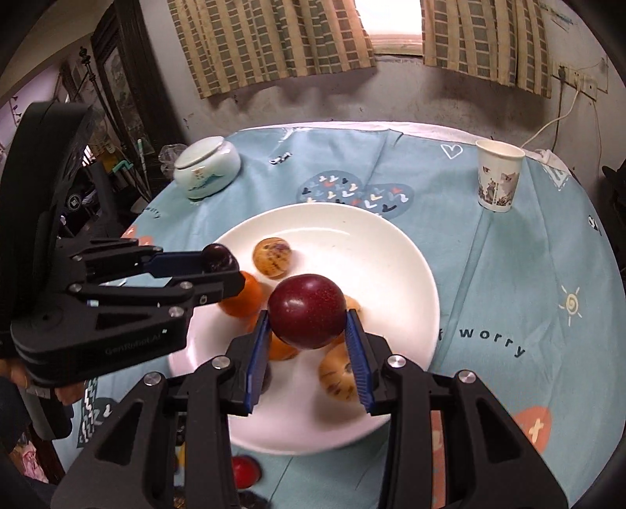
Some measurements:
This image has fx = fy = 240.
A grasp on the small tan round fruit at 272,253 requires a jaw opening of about 3.9 centimeters.
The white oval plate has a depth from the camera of 25.5 centimeters.
